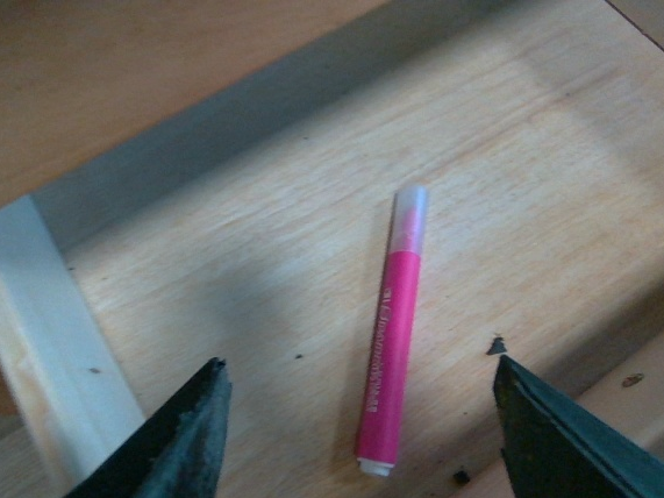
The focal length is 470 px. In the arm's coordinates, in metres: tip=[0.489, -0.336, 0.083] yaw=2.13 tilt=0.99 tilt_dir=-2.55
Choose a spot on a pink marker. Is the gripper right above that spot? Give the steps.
Pink marker: pixel (390, 338)
Where the gripper would land: (340, 443)
Error right in the image ≈ 0.022 m
Error up in the image ≈ 0.043 m
Image right, in the arm's axes = (cos(yaw), sin(yaw)) = (cos(2.13), sin(2.13)) = (-0.531, 0.848)
Image up, in the arm's axes = (-sin(yaw), cos(yaw)) = (-0.848, -0.531)
Move = error right × image right + error up × image up = 0.022 × (-0.531, 0.848) + 0.043 × (-0.848, -0.531) = (-0.048, -0.004) m
Goal = tip + move = (0.489, -0.336) + (-0.048, -0.004) = (0.441, -0.340) m
Distance to move = √((-0.048)² + (-0.004)²) = 0.048 m
Lined up (within 0.02 m)? 0.048 ≥ 0.02, so no
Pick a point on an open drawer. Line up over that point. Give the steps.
Open drawer: pixel (228, 269)
Where the gripper would land: (340, 443)
Error right in the image ≈ -0.054 m
Error up in the image ≈ 0.078 m
Image right, in the arm's axes = (cos(yaw), sin(yaw)) = (cos(2.13), sin(2.13)) = (-0.531, 0.848)
Image up, in the arm's axes = (-sin(yaw), cos(yaw)) = (-0.848, -0.531)
Move = error right × image right + error up × image up = -0.054 × (-0.531, 0.848) + 0.078 × (-0.848, -0.531) = (-0.037, -0.087) m
Goal = tip + move = (0.489, -0.336) + (-0.037, -0.087) = (0.452, -0.423) m
Distance to move = √((-0.037)² + (-0.087)²) = 0.095 m
Lined up to begin with (within 0.02 m)? 0.095 ≥ 0.02, so no
